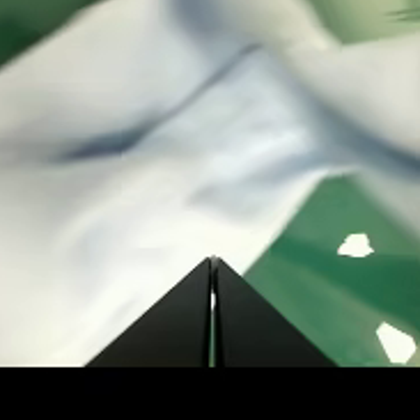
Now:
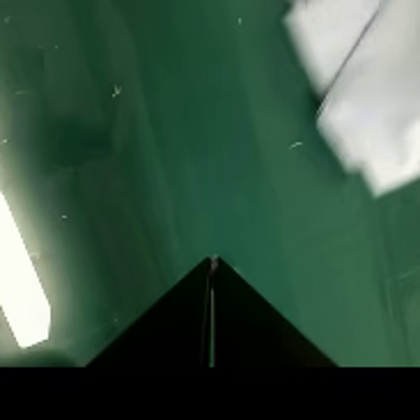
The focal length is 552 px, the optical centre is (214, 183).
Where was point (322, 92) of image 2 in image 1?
out of view
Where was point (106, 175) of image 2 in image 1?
out of view
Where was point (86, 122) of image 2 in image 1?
out of view
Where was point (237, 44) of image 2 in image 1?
out of view
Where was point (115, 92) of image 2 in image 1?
out of view
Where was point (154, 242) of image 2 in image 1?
out of view
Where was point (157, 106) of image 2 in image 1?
out of view
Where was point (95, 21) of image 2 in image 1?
out of view
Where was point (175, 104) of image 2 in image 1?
out of view
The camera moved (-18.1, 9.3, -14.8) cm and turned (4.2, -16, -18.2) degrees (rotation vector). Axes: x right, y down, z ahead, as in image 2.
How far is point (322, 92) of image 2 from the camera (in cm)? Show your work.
In image 1: out of view, so can't triangulate
Depth ≈ 40.4 cm
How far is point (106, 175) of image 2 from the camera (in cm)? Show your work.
In image 1: out of view, so can't triangulate
Depth ≈ 37.0 cm
